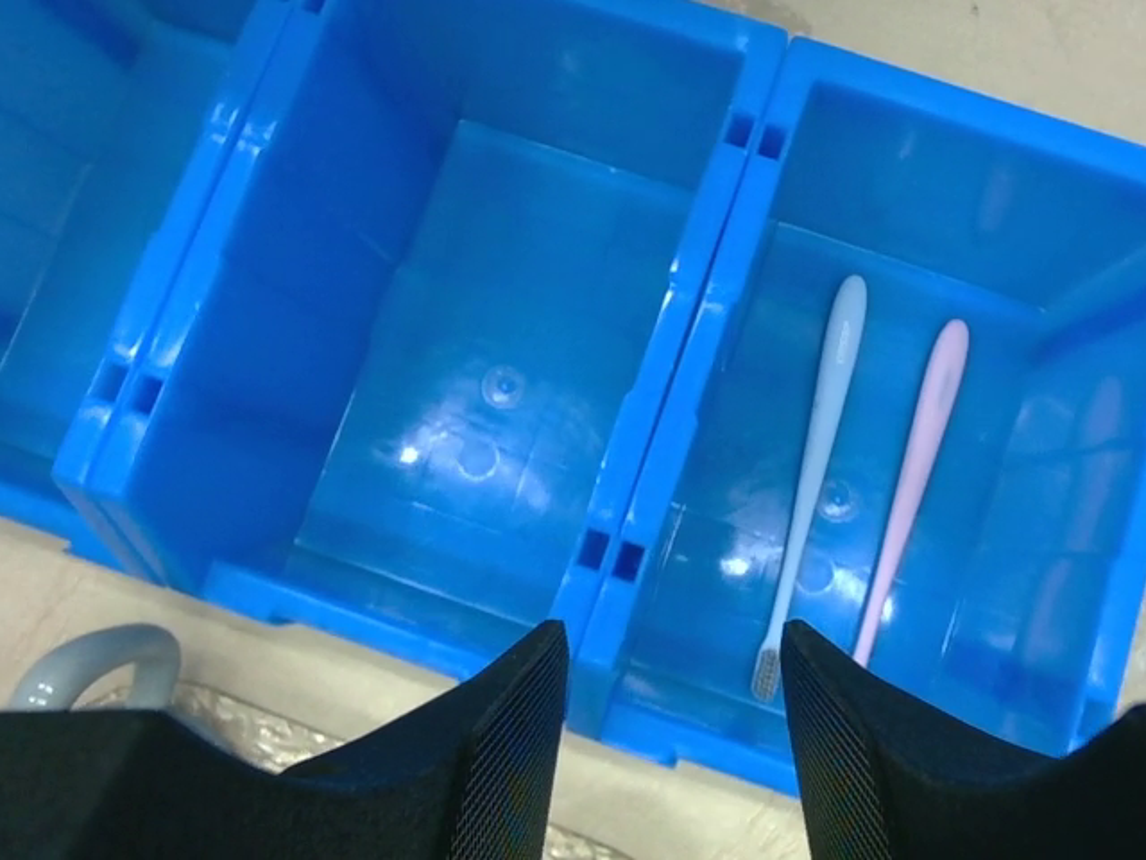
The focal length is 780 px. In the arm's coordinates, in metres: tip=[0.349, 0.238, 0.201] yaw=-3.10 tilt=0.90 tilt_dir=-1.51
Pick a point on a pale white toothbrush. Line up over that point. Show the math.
Pale white toothbrush: at (849, 305)
Spot straight below the gripper: (683, 595)
Error right in the picture ≈ 0.072 m
Error up in the picture ≈ 0.122 m
Picture right, in the arm's axes = (cos(yaw), sin(yaw)) = (cos(-3.10), sin(-3.10)) = (-0.999, -0.042)
Picture up, in the arm's axes = (-sin(yaw), cos(yaw)) = (0.042, -0.999)
Move = error right · picture right + error up · picture up = 0.072 · (-0.999, -0.042) + 0.122 · (0.042, -0.999) = (-0.067, -0.125) m
Target = tip + move = (0.349, 0.238) + (-0.067, -0.125) = (0.282, 0.113) m
Length of the move = √((-0.067)² + (-0.125)²) = 0.142 m
Lined up before the move (within 0.02 m)? 0.142 ≥ 0.02, so no
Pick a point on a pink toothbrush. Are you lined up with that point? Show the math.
Pink toothbrush: at (949, 353)
Spot straight below the gripper: (683, 595)
Error right in the picture ≈ 0.115 m
Error up in the picture ≈ 0.101 m
Picture right, in the arm's axes = (cos(yaw), sin(yaw)) = (cos(-3.10), sin(-3.10)) = (-0.999, -0.042)
Picture up, in the arm's axes = (-sin(yaw), cos(yaw)) = (0.042, -0.999)
Move = error right · picture right + error up · picture up = 0.115 · (-0.999, -0.042) + 0.101 · (0.042, -0.999) = (-0.111, -0.106) m
Target = tip + move = (0.349, 0.238) + (-0.111, -0.106) = (0.238, 0.132) m
Length of the move = √((-0.111)² + (-0.106)²) = 0.153 m
Lined up (within 0.02 m)? 0.153 ≥ 0.02, so no
